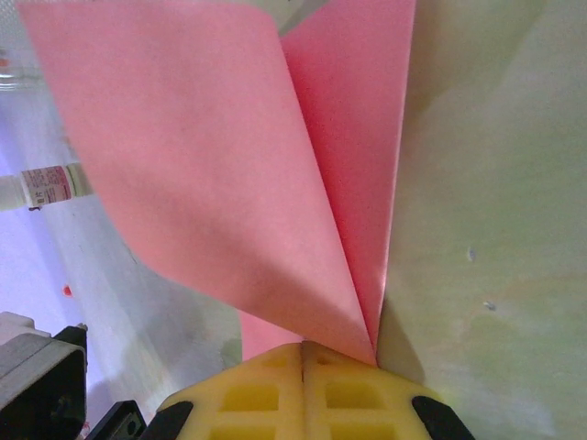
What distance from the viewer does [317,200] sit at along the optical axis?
0.234 ft

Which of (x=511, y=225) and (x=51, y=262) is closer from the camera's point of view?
(x=511, y=225)

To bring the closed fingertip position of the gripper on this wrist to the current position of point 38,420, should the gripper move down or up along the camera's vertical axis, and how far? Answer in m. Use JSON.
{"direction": "down", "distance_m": 0.032}

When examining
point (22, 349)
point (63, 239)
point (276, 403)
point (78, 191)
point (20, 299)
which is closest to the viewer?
point (276, 403)

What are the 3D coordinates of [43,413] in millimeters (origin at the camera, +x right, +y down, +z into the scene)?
(-88, 68, 124)

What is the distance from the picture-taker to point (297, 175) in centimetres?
7.1

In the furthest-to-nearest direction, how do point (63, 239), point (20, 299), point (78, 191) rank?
point (20, 299), point (63, 239), point (78, 191)

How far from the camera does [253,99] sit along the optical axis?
0.070m

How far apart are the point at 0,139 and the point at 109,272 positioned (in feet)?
1.892

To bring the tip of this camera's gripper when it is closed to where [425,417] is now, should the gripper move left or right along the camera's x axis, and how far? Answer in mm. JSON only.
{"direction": "right", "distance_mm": 19}

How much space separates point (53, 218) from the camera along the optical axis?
0.483 metres

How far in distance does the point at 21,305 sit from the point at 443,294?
780 millimetres

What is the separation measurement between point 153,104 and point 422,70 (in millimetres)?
60

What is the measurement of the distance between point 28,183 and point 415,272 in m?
0.302

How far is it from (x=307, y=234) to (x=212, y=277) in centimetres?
3.2

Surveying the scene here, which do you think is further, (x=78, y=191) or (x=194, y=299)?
(x=78, y=191)

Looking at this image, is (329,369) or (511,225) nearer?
(511,225)

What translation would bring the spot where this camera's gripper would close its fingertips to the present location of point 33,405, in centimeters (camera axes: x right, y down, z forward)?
(-8.9, 2.5, 2.5)

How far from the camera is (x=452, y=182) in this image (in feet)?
0.173

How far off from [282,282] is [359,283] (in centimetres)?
1.7

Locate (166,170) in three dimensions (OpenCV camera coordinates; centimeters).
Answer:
(-3.1, -1.2, 8.6)

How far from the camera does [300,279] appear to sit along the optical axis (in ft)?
0.246

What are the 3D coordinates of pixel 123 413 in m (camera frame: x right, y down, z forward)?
(-0.089, 0.100, 0.182)

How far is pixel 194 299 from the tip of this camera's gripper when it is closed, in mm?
72

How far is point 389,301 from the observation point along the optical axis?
69 mm

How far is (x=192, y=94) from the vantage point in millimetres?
76

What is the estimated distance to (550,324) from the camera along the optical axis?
4.8cm
